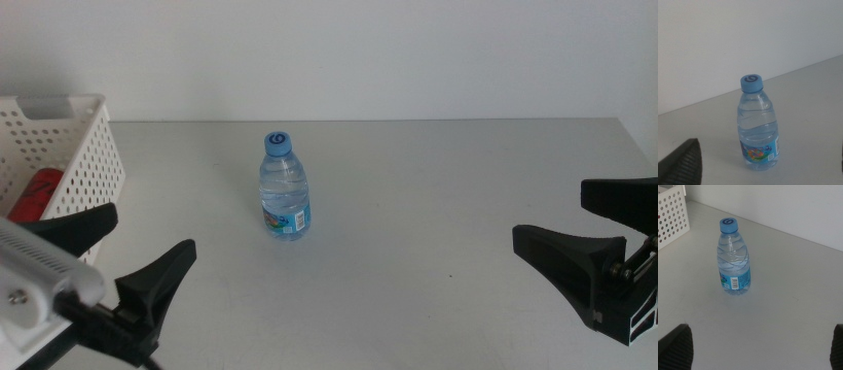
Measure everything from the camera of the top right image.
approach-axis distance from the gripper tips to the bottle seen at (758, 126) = 0.208 m
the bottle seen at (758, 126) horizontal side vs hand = Left
